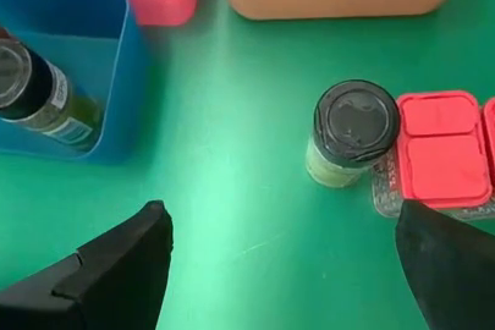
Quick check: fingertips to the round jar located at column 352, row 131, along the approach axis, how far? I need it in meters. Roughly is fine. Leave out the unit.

0.10

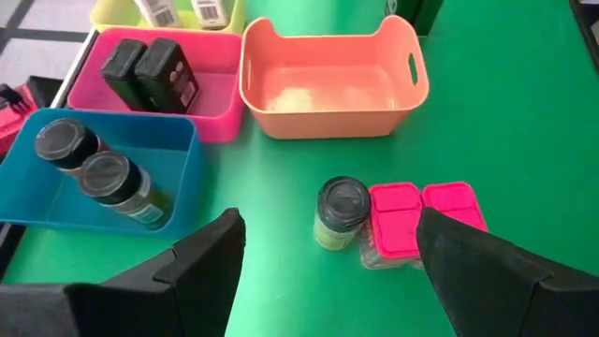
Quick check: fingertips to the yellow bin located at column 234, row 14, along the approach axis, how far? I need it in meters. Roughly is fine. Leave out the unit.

0.35

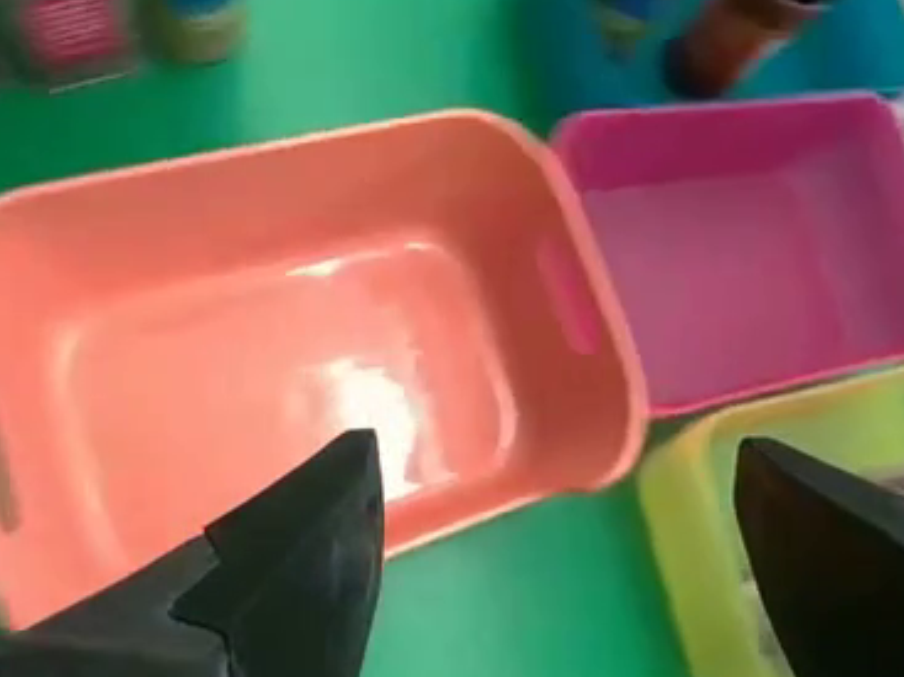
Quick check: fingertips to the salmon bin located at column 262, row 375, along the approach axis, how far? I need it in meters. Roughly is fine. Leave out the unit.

0.20

